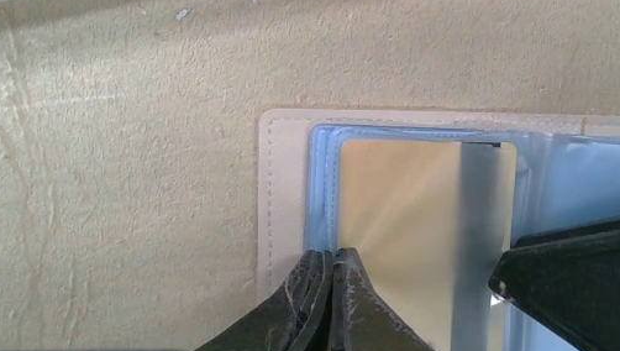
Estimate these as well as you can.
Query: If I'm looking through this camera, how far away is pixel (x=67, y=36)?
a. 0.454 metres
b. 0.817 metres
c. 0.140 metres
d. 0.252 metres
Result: c. 0.140 metres
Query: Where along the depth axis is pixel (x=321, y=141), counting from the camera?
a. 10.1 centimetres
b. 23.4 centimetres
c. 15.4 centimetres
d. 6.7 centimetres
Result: c. 15.4 centimetres
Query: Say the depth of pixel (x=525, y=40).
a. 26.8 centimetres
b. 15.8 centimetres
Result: b. 15.8 centimetres
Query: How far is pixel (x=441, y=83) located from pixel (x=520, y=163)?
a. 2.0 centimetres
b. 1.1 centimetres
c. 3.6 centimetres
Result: c. 3.6 centimetres
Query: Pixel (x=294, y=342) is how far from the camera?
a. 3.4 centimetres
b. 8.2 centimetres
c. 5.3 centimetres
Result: b. 8.2 centimetres
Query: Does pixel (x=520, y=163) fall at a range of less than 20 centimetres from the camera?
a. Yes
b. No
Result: a. Yes
